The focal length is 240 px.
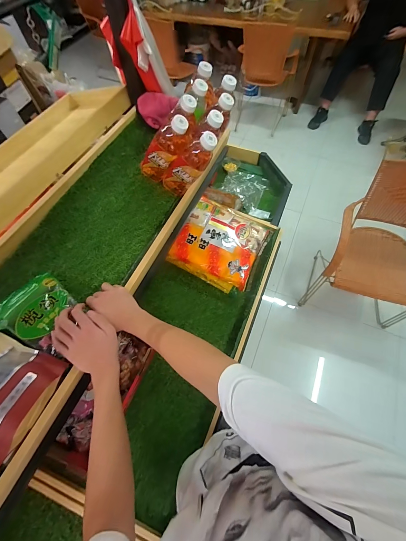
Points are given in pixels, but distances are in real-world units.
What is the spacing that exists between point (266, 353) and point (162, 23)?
8.568ft

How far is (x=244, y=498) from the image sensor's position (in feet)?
1.136

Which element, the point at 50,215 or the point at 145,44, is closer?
the point at 50,215

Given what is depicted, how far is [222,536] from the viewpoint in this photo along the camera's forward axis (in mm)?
288

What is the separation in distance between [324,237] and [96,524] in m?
1.857

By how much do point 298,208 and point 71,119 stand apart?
5.524 feet

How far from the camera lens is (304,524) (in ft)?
0.727

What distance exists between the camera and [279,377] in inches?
55.70

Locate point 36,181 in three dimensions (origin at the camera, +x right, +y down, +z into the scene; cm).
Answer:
(-48.3, -25.9, 71.1)

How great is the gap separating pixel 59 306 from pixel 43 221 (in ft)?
0.839

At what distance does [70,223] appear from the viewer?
0.654 metres

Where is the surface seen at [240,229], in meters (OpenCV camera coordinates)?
(0.162, -0.176, 1.061)

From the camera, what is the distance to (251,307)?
97.3 cm

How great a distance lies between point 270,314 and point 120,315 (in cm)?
126.3

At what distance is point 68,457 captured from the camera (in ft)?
2.384

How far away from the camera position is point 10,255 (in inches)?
23.21

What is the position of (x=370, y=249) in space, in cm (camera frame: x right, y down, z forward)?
(94.8, -11.6, 138.3)

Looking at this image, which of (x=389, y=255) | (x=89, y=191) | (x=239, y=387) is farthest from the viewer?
(x=389, y=255)

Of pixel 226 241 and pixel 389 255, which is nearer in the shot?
pixel 226 241

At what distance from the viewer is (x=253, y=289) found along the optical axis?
1006mm

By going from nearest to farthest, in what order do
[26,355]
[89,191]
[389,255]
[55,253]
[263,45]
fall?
[26,355] → [55,253] → [89,191] → [389,255] → [263,45]

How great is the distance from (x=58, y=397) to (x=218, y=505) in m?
0.336

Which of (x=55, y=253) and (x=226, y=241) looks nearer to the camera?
(x=55, y=253)
